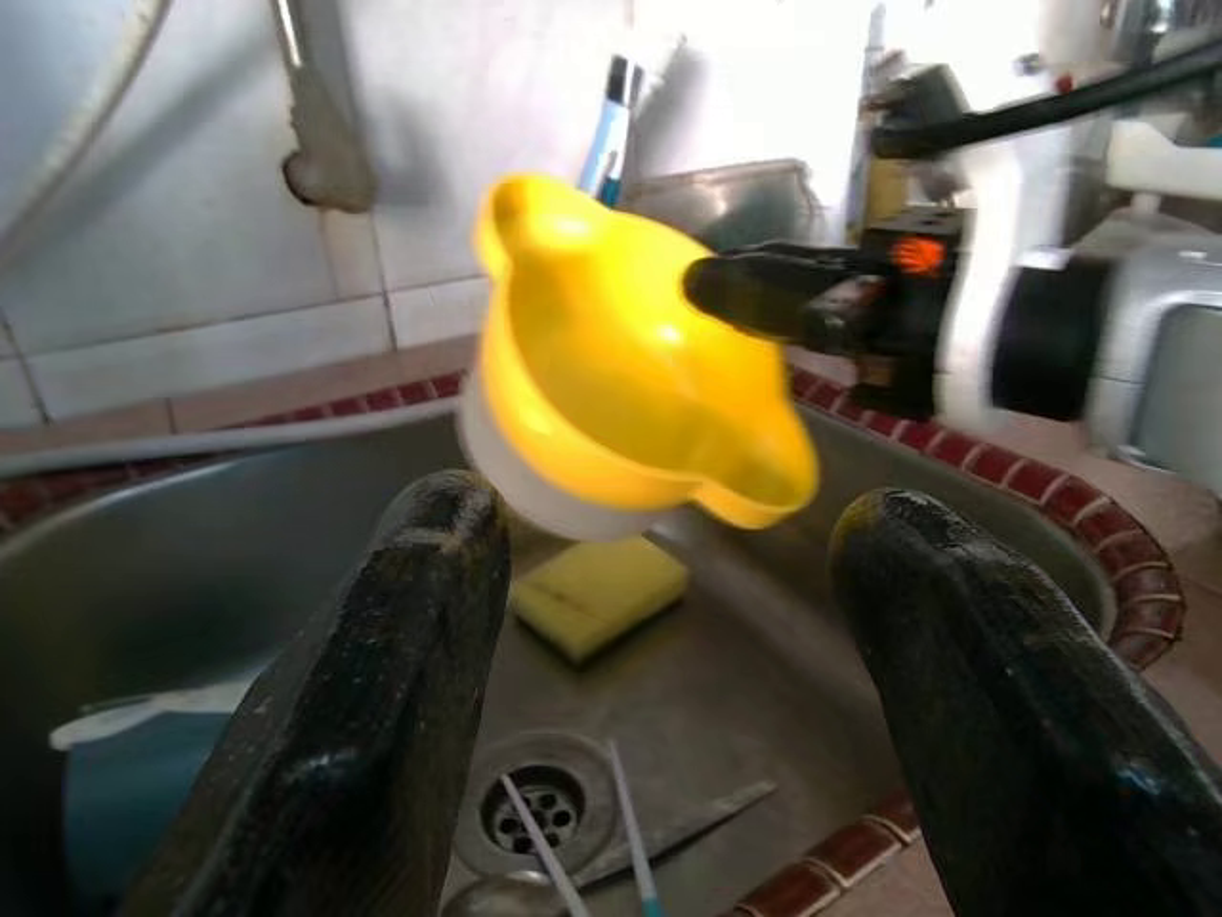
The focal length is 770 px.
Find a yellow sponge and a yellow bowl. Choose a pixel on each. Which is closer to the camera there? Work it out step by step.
Yellow sponge: pixel (594, 595), depth ≈ 47.6 cm
Yellow bowl: pixel (611, 373), depth ≈ 28.0 cm
Depths: 28.0 < 47.6
Answer: yellow bowl
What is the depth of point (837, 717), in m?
0.413
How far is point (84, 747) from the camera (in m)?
0.307
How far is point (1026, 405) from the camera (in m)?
0.188
